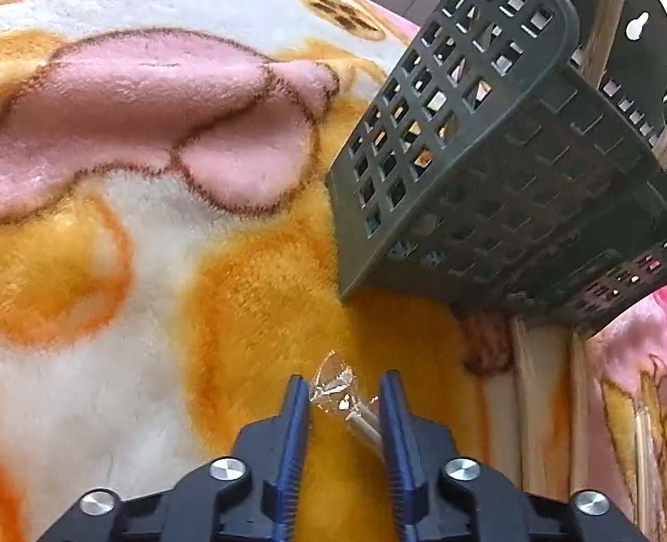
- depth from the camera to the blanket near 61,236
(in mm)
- About 108 millimeters
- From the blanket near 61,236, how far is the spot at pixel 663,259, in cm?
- About 24.8 centimeters
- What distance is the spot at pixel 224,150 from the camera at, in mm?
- About 161 millimeters
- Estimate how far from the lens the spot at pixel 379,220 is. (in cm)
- About 15.2 centimeters
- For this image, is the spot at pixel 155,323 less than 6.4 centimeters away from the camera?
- No
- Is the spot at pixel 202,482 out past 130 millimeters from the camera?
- No
